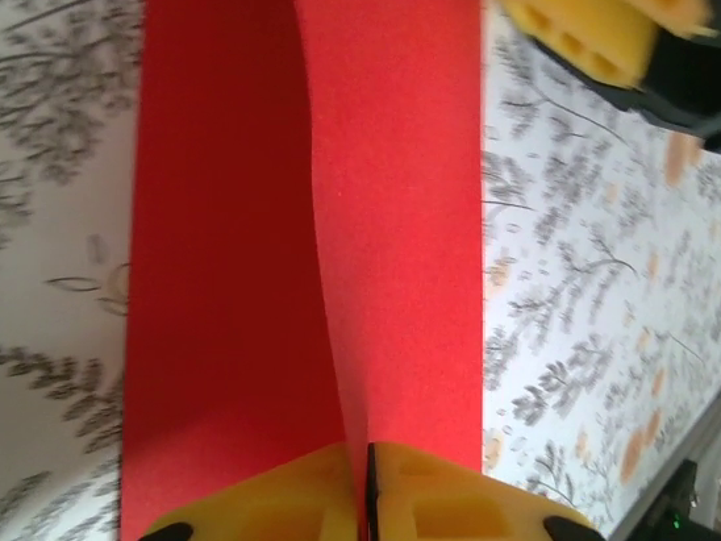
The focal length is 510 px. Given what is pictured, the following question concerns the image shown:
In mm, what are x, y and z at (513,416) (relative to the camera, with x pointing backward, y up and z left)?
(-212, -61, -64)

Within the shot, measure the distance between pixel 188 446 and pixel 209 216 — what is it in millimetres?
48

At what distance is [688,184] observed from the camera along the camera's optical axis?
1.088 feet

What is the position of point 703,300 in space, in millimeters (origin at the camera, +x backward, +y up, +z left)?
(-416, -25, -281)

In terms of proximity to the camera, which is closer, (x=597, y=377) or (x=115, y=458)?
(x=115, y=458)

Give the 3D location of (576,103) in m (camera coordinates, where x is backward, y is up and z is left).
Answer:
(-0.203, 0.066, -0.086)

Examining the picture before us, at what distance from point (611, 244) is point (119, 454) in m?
0.237

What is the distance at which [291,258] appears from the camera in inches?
4.51

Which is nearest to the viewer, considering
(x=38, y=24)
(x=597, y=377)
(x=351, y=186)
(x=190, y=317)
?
(x=38, y=24)

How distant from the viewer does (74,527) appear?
0.094m

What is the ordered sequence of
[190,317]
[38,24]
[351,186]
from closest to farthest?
[38,24] → [190,317] → [351,186]

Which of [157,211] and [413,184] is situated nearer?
[157,211]

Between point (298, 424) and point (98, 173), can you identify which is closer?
point (98, 173)

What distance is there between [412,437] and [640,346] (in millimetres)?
226

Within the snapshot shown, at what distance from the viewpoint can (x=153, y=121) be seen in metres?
0.091

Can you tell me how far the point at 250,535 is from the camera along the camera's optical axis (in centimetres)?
6.6

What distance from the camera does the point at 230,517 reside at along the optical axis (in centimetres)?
6.5

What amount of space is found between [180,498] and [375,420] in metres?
0.057

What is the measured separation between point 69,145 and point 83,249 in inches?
0.68

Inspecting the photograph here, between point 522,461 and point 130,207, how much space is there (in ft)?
0.660

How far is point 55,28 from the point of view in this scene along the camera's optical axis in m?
0.079

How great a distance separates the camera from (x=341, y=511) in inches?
2.60

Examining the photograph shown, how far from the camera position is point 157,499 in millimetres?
103
